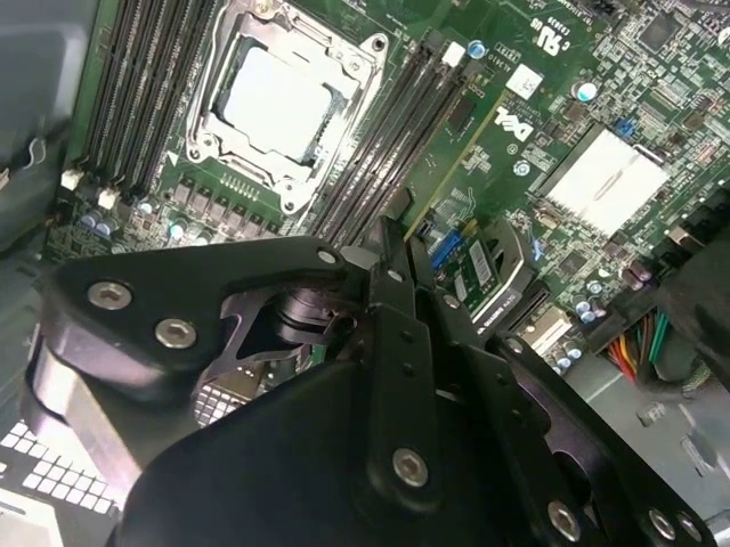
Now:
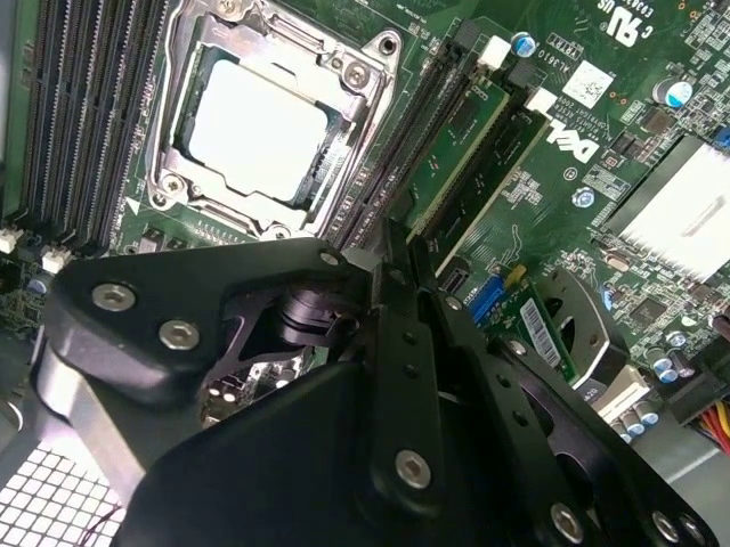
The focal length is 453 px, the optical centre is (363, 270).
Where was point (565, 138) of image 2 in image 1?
[508, 121]
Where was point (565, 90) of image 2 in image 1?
[507, 85]
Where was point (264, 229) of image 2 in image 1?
[276, 181]
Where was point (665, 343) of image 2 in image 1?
[586, 291]
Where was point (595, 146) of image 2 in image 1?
[530, 128]
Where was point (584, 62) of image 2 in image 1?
[521, 64]
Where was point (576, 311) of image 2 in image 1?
[506, 245]
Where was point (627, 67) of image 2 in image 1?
[553, 71]
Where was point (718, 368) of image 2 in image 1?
[623, 309]
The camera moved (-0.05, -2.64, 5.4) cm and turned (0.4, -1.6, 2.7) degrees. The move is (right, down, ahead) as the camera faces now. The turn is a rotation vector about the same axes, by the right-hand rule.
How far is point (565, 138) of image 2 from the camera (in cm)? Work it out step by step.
Same point in image 1: (508, 121)
Lens distortion: small
Corrected for the turn = (508, 121) rotated by (-0.4, 1.6, -2.7) degrees = (515, 116)
Shift in x = 515 - 565 = -50 px
Pixels from centre = 515 - 363 = 152 px
Depth = (focal length * move right - pixels from centre * move ahead) / shift = (453 * (-0.05) - 152 * 5.4) / (-50) = (-22.65 - 820.8) / (-50) = -843.45 / (-50) = 16.9 cm
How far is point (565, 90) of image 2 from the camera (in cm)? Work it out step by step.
Same point in image 1: (507, 85)
Lens distortion: small
Corrected for the turn = (507, 85) rotated by (-0.4, 1.6, -2.7) degrees = (512, 80)
Shift in x = 512 - 565 = -53 px
Pixels from centre = 512 - 363 = 149 px
Depth = (focal length * move right - pixels from centre * move ahead) / shift = (453 * (-0.05) - 149 * 5.4) / (-53) = (-22.65 - 804.6) / (-53) = -827.25 / (-53) = 15.6 cm
